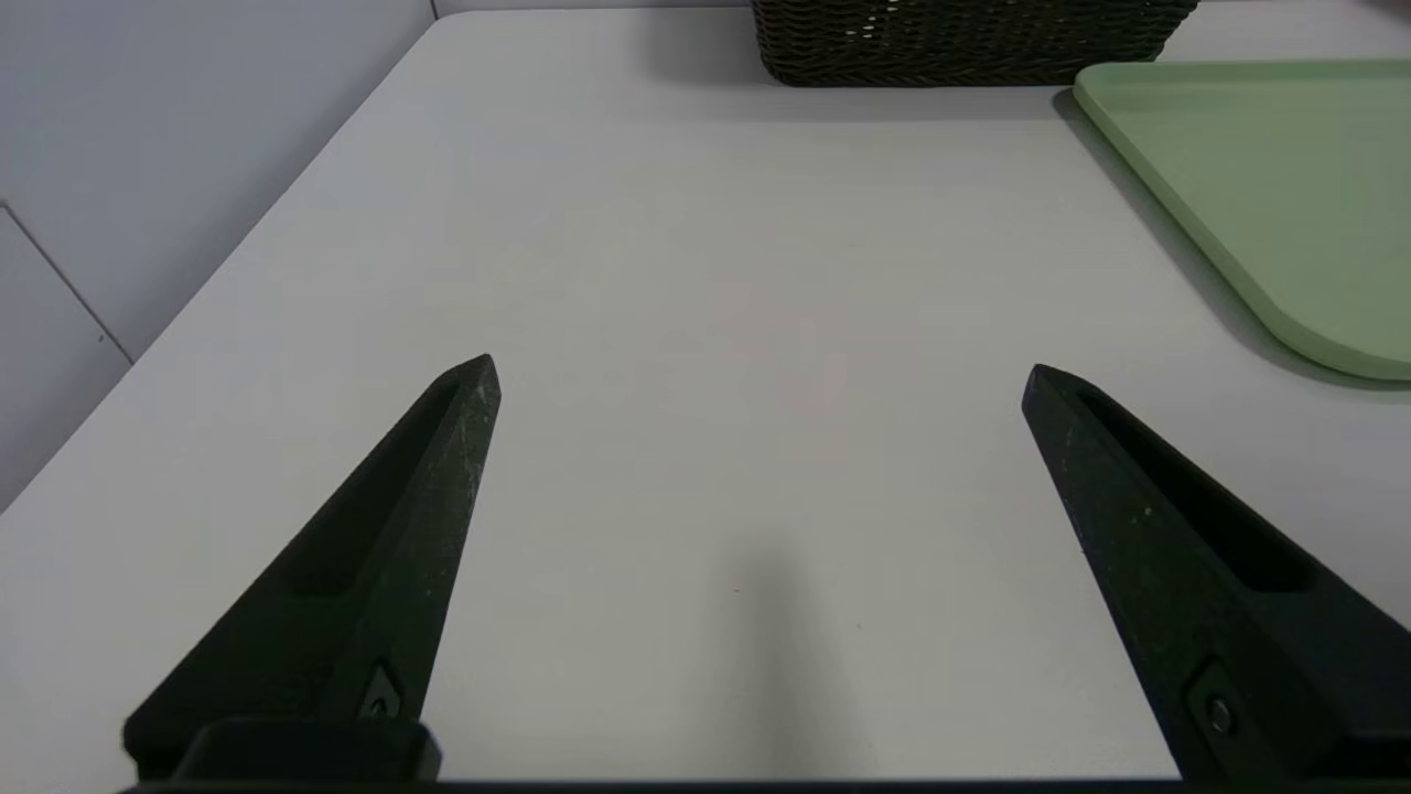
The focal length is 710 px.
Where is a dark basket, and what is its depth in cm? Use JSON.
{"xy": [970, 43], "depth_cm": 40.8}
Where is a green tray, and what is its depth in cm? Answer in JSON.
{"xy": [1268, 188], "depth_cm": 33.5}
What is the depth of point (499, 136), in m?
0.398
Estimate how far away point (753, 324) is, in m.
0.276
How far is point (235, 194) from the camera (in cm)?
33.6
